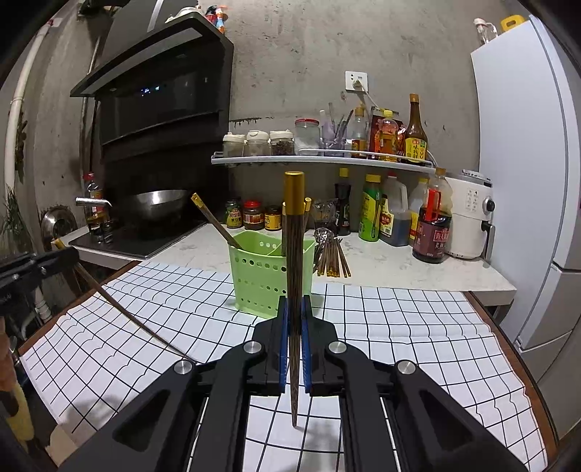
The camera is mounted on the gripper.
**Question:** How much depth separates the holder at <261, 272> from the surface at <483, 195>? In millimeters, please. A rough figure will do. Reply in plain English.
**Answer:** 164 millimetres, approximately.

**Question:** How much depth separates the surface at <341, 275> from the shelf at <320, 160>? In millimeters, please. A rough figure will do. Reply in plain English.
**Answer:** 142 millimetres, approximately.

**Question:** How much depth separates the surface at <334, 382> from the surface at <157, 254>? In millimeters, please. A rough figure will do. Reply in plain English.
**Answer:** 577 millimetres, approximately.

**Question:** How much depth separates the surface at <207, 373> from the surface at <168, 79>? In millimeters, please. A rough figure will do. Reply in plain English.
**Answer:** 611 millimetres, approximately.

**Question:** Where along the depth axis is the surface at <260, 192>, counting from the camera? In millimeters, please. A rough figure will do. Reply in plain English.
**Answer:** The camera is 893 millimetres from the surface at <260, 192>.

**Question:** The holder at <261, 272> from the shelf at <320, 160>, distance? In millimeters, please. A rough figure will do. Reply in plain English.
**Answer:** The distance is about 484 millimetres.

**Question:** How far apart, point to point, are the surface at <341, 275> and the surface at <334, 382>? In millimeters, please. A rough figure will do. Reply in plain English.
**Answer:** Straight line: 491 millimetres.

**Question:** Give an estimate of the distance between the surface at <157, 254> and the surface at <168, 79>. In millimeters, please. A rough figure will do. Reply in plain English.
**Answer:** They're about 807 millimetres apart.

